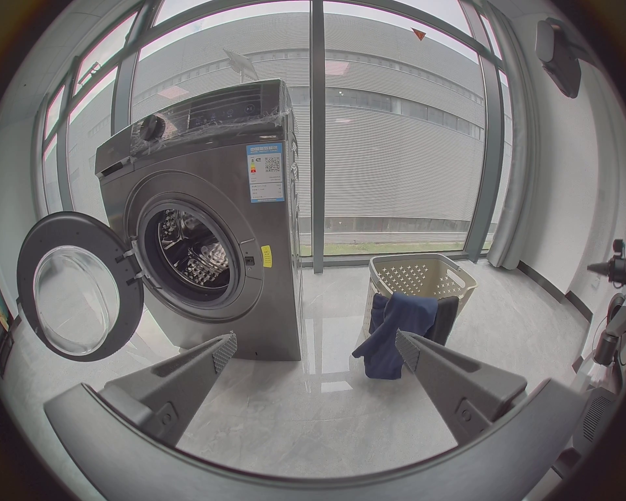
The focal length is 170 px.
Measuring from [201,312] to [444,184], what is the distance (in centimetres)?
168.7

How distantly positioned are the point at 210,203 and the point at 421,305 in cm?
57.3

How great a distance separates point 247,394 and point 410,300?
0.623 meters

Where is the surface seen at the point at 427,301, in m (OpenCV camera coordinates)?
(0.316, 0.141, 0.401)

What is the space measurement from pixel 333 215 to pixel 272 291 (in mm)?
852

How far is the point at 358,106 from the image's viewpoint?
83.9cm

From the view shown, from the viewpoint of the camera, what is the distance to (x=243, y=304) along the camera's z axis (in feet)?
1.472

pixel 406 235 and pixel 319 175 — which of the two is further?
pixel 406 235

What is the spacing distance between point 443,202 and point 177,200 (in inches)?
63.87

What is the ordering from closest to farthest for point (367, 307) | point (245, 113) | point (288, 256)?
point (245, 113), point (288, 256), point (367, 307)

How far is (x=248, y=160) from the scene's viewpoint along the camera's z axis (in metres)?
0.280

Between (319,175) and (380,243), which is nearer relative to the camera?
(319,175)

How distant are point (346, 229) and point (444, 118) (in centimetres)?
115.9

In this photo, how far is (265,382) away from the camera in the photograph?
51.1 cm

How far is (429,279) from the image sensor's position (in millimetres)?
687

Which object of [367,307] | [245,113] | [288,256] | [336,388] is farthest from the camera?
[367,307]

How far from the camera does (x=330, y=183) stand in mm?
1059

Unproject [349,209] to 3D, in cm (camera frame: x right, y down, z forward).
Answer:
(25.2, -28.3, 114.5)

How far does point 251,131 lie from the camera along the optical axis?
0.256m

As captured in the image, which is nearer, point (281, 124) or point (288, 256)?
point (281, 124)

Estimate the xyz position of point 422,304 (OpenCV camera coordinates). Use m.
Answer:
(0.293, 0.147, 0.394)

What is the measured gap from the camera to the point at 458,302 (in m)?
0.432

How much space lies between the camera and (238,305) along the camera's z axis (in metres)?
0.450
